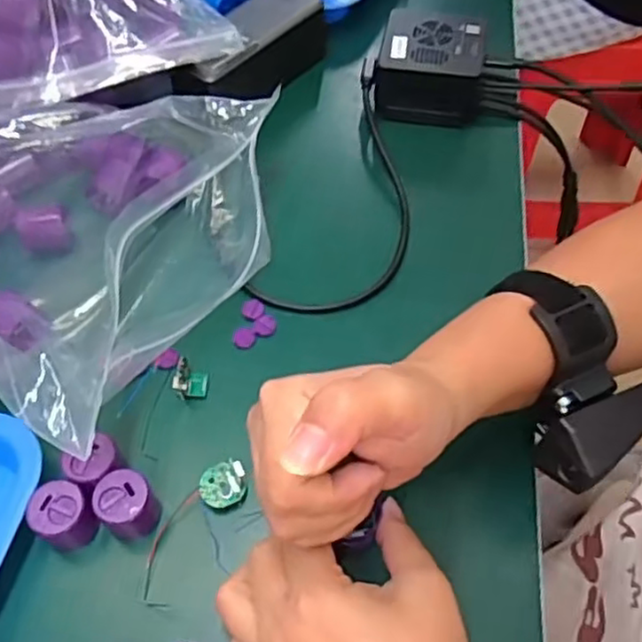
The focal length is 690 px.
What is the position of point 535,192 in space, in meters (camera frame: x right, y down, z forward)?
(0.390, -0.234, 1.273)

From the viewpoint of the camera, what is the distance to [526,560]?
36.6 centimetres

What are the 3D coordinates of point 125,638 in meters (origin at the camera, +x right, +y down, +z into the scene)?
(-0.097, 0.156, 0.339)

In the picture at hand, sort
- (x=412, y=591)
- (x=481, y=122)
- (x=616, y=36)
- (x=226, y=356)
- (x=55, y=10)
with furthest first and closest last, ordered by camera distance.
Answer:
(x=616, y=36)
(x=481, y=122)
(x=55, y=10)
(x=226, y=356)
(x=412, y=591)

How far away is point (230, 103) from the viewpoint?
1.529ft

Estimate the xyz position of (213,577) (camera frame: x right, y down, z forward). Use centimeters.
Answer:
(-5.5, 13.1, 35.1)

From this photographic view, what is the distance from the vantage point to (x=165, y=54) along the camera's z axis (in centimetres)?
49.0

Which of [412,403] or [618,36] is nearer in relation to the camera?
[412,403]

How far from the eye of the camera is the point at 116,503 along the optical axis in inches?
13.67

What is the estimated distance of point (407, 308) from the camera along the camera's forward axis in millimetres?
453

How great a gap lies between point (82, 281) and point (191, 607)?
0.836 feet

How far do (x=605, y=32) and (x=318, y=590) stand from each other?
980 millimetres

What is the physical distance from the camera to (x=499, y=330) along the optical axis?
0.318m

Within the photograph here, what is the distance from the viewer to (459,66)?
509 mm

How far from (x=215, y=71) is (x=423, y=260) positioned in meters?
0.208

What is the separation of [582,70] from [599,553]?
918mm

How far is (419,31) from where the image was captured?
0.531 meters

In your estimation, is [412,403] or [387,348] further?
[387,348]

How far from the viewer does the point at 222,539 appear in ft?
1.187

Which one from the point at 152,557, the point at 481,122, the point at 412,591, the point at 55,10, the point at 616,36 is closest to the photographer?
the point at 412,591

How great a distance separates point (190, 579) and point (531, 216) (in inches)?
43.77

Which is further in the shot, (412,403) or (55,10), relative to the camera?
(55,10)

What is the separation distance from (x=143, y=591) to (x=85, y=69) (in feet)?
1.119
